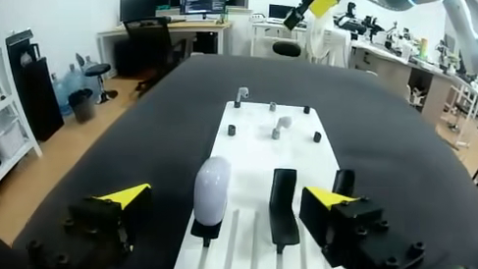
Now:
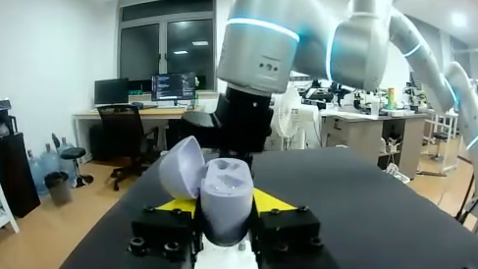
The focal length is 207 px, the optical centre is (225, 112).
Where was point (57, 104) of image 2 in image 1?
[81, 25]
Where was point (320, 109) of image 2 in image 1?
[352, 38]
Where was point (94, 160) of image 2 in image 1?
[119, 75]
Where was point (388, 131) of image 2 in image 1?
[414, 80]
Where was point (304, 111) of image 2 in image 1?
[337, 34]
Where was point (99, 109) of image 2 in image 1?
[125, 24]
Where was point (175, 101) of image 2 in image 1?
[204, 15]
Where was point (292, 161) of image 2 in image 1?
[323, 73]
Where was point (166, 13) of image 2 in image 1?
out of view
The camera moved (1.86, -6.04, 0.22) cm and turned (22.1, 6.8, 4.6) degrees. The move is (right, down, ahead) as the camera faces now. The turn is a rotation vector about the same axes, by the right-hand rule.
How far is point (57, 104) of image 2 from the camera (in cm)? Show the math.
Same point in image 1: (81, 25)
Lens distortion: too large to triangulate
Depth ≈ 189.2 cm
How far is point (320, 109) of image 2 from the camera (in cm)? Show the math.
Same point in image 1: (352, 38)
Lens distortion: too large to triangulate
Depth ≈ 173.7 cm
